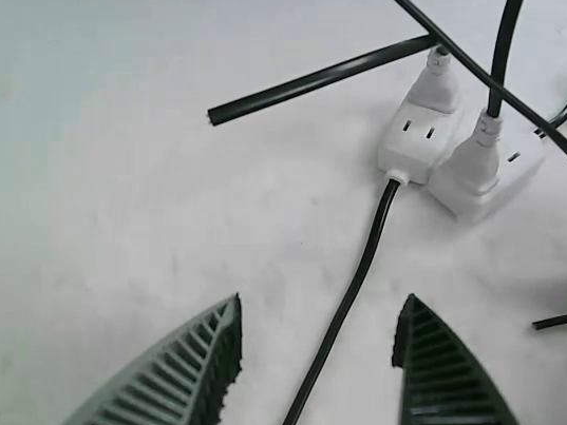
How far apart, point to point, are the white block @ (515,168) and point (152,111) in mm? Roughly is fine. Answer: ~211 millimeters
How much greater is the camera distance to point (121,205) than to the white block @ (515,168) in mm? Roughly is fine. Answer: ~35 millimeters
What distance separates point (152,111) from the camera in mm? Roughly is fine. Answer: ~305 millimeters
